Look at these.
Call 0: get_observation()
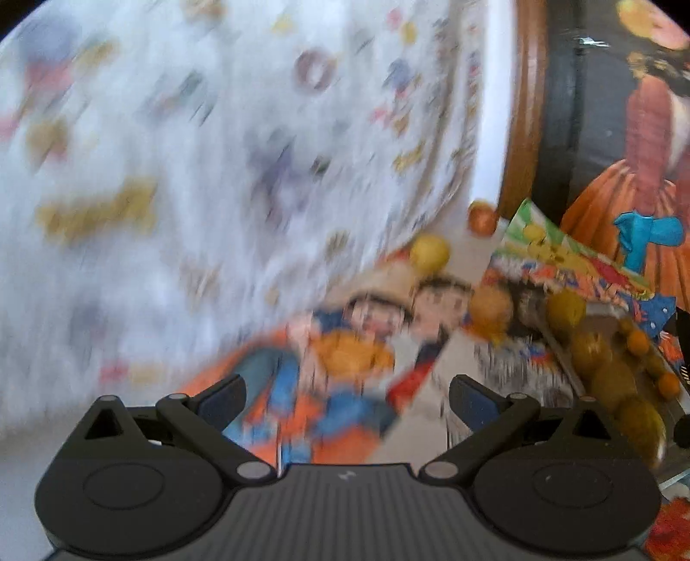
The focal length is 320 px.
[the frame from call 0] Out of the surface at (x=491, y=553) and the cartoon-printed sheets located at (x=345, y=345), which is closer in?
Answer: the surface at (x=491, y=553)
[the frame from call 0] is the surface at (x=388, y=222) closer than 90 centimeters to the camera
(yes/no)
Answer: yes
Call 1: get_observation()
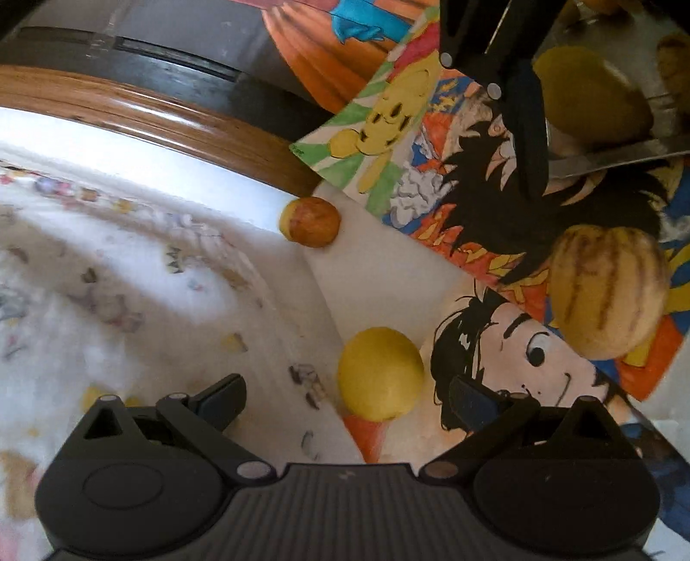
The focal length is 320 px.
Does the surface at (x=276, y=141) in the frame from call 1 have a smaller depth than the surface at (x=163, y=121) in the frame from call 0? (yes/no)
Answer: no
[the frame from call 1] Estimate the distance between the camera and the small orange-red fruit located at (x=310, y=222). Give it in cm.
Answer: around 37.6 centimeters
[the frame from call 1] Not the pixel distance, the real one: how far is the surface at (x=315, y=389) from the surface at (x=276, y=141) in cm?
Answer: around 38.0 centimeters
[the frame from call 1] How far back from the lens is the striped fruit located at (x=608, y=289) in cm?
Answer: around 7.7 centimeters
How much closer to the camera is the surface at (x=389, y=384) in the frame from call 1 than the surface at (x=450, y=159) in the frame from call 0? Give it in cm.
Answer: 26.1 centimeters
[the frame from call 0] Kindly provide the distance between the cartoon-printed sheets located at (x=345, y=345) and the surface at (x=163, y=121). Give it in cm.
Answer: around 24.3 centimeters
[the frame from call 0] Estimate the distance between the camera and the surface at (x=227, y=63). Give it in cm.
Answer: around 14.0 centimeters
